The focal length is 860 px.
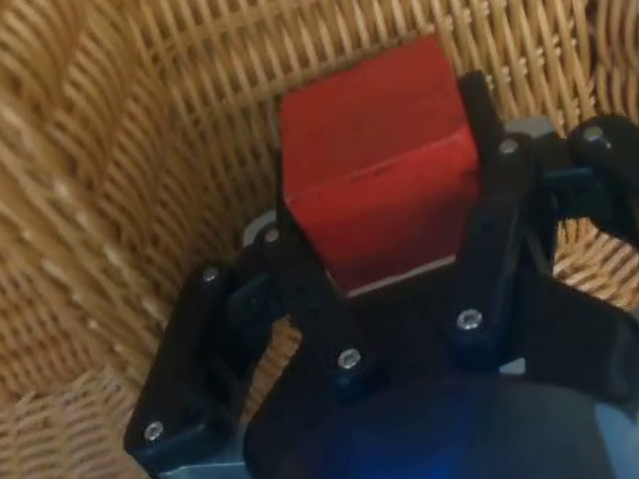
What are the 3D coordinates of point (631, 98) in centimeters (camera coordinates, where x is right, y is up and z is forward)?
(9.4, 4.3, 26.8)

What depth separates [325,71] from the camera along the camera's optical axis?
0.26 meters

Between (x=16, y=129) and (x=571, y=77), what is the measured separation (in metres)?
0.17

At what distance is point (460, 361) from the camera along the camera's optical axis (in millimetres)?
137

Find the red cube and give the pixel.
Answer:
[376, 167]

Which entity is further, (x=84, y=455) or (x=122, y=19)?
(x=84, y=455)

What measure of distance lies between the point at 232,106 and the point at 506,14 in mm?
85

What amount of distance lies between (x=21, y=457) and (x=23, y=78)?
0.653 feet

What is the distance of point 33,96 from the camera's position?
20.5cm

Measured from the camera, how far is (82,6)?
0.23 metres

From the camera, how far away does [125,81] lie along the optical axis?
0.24 meters

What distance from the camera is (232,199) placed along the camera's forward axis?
28.6 centimetres

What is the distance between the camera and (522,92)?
0.27 metres

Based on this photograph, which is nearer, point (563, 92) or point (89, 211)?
point (89, 211)

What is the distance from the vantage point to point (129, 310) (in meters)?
0.25

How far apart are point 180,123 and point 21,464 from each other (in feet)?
0.55

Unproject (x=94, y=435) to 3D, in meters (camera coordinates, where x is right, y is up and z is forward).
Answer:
(-0.090, -0.079, 0.340)

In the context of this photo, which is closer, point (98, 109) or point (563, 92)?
point (98, 109)
